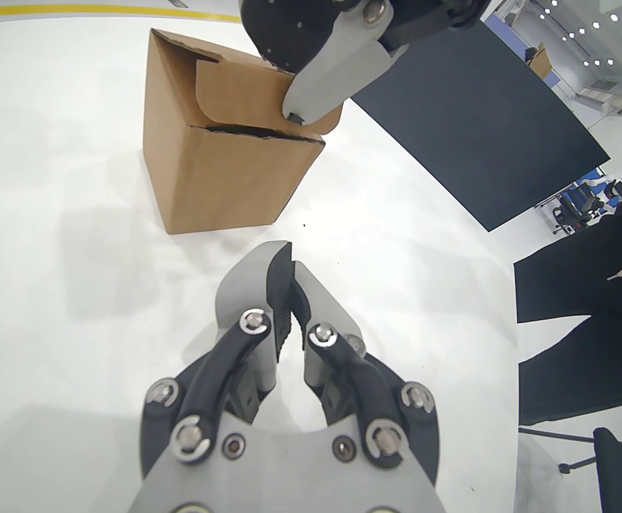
How much farther away does pixel <504, 0> sit than the black panel seen at <481, 123>? Answer: about 447.8 cm
Work out how far pixel <134, 441> is from the camera's viewpoint. Answer: about 10.1 cm
Which of pixel <19, 364> and pixel <450, 75> is the camera farther from? Answer: pixel <450, 75>
How much further away from here is pixel <90, 14> than pixel <55, 238>? Answer: about 113.4 cm
How far is pixel <55, 238> away from the black panel seen at <481, 123>? Answer: about 51.7 cm
What is the depth value of pixel <334, 324>? Answer: about 9.3 cm
